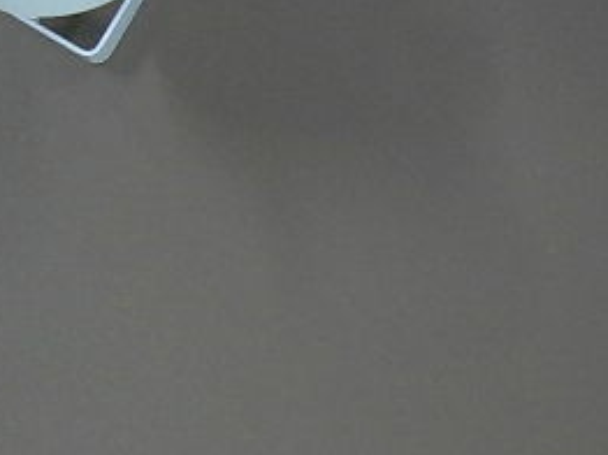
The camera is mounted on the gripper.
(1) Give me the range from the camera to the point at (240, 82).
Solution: It's 0.383 metres away.
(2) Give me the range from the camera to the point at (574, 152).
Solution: It's 0.379 metres away.
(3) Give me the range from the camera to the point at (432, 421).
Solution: It's 0.378 metres away.
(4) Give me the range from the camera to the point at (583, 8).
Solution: It's 0.381 metres away.
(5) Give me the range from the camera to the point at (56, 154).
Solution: It's 0.384 metres away.
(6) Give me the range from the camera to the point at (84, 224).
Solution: It's 0.383 metres away.
